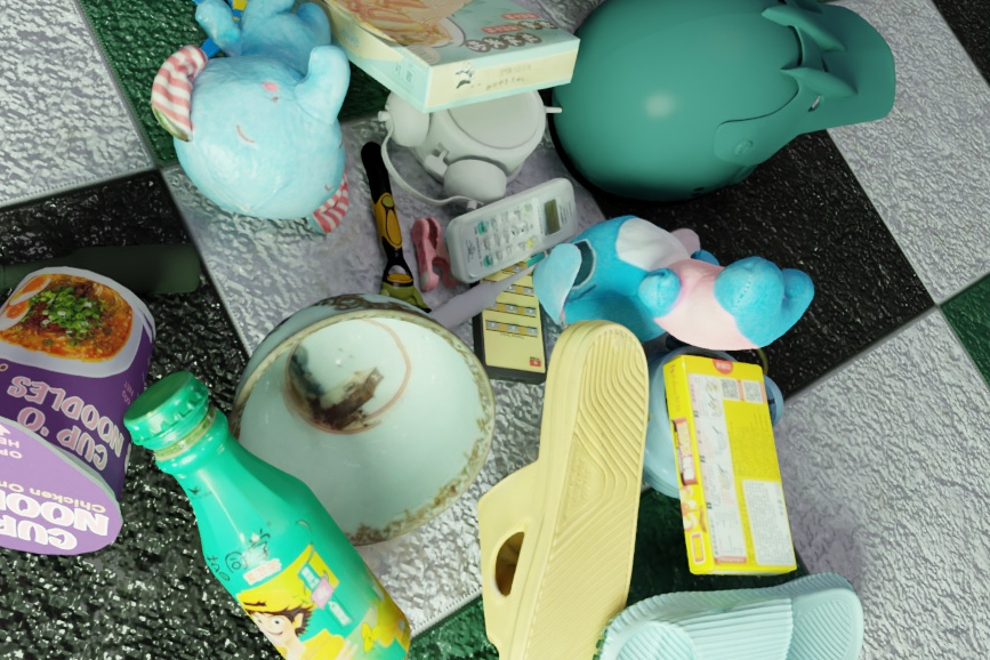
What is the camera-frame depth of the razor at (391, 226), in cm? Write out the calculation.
Opposite edges: (369, 141), (420, 309)
True size parallel to the image plane ~ 13.0 cm
Size in pixels = sqrt((420 - 369)**2 + (309 - 141)**2) = 176 px
Focal length ~ 1050 px
Depth = focal length * true size / size in pixels = 1050 * 13.0 / 176 = 77.6 cm
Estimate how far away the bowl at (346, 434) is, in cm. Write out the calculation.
Opposite edges: (277, 325), (463, 492)
True size parallel to the image plane ~ 15.5 cm
Size in pixels = sqrt((463 - 277)**2 + (492 - 325)**2) = 250 px
Depth = focal length * true size / size in pixels = 1050 * 15.5 / 250 = 65.1 cm
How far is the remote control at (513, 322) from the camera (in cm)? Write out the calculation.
Opposite edges: (524, 274), (535, 384)
True size parallel to the image plane ~ 8.5 cm
Size in pixels = sqrt((535 - 524)**2 + (384 - 274)**2) = 111 px
Depth = focal length * true size / size in pixels = 1050 * 8.5 / 111 = 80.4 cm
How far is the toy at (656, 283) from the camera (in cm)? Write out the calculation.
Opposite edges: (544, 257), (800, 317)
True size parallel to the image plane ~ 19.8 cm
Size in pixels = sqrt((800 - 544)**2 + (317 - 257)**2) = 263 px
Depth = focal length * true size / size in pixels = 1050 * 19.8 / 263 = 79.0 cm
